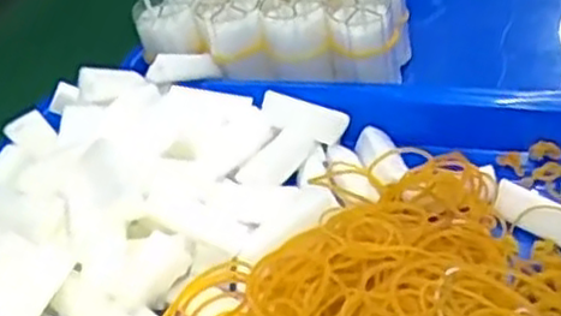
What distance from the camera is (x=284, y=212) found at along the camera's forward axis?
0.380 metres

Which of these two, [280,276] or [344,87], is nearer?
[280,276]

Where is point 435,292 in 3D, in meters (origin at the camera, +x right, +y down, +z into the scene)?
(0.057, 0.050, 0.301)

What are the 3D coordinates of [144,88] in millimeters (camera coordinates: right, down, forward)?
(-70, -37, 440)

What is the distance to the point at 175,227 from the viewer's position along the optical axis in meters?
0.372

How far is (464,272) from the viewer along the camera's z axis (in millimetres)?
317

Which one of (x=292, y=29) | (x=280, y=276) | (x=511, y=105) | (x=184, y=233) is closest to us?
(x=280, y=276)

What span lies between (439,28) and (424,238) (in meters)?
0.276

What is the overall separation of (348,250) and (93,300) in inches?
4.20

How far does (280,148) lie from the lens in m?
0.437

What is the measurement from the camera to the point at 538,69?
0.498 meters

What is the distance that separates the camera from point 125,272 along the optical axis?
0.359 m

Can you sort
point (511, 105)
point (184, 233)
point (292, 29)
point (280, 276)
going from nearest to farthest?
point (280, 276), point (184, 233), point (511, 105), point (292, 29)

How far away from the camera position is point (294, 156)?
1.428 ft

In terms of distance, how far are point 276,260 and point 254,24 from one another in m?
0.182

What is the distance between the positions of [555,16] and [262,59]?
8.54 inches

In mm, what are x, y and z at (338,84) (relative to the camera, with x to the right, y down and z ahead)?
(32, -41, 460)

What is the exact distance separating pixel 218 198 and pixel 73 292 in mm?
79

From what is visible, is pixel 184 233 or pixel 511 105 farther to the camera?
pixel 511 105

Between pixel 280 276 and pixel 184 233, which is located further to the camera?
pixel 184 233

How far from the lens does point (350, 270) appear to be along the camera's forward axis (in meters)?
0.326

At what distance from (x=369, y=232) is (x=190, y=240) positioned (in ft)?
0.275

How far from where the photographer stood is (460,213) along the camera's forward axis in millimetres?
365
